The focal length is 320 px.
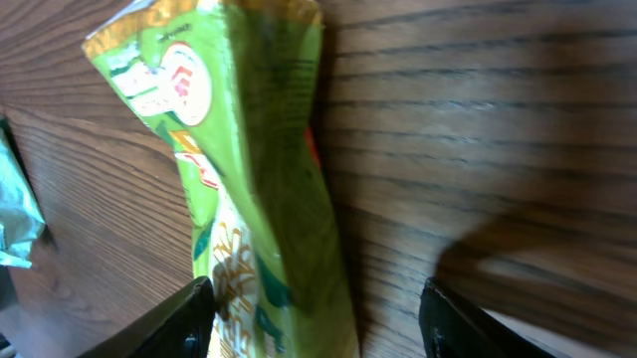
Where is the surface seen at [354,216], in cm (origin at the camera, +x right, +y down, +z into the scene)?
(1.3, 1.3, 10.8)

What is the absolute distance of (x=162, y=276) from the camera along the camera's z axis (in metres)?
0.190

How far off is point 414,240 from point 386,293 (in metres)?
0.024

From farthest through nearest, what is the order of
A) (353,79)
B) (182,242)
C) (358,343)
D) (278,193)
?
1. (182,242)
2. (358,343)
3. (353,79)
4. (278,193)

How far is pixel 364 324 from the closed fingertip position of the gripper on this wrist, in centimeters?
3.6

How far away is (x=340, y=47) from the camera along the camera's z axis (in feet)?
0.311

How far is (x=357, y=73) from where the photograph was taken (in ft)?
0.309

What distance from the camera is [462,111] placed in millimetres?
83

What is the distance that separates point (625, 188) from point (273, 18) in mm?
83

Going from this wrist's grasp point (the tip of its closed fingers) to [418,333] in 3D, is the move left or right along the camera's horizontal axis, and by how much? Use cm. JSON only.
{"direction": "right", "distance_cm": 3.5}

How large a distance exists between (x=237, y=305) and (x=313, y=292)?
0.069ft

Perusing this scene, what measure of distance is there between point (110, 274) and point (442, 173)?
242mm

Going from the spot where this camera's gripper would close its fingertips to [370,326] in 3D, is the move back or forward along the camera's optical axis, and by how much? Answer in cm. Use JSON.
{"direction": "forward", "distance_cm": 2.3}

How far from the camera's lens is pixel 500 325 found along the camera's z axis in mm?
65

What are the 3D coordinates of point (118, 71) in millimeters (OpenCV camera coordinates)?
(-44, -24, 72)

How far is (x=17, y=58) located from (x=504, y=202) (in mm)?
290

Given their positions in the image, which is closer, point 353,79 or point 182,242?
point 353,79

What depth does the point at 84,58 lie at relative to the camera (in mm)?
169

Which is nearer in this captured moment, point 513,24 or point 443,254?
point 513,24

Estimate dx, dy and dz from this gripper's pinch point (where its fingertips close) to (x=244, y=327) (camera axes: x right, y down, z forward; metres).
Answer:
(-0.019, 0.005, -0.010)

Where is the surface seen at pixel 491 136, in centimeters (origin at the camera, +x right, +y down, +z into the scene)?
(4.4, -1.0, 8.1)

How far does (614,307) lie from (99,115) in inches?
8.90

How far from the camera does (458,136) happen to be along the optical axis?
0.085 metres

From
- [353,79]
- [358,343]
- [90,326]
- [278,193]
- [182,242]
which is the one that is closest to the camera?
[278,193]

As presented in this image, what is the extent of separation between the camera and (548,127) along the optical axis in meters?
0.074

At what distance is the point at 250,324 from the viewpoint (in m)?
0.083

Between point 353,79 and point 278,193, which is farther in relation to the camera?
point 353,79
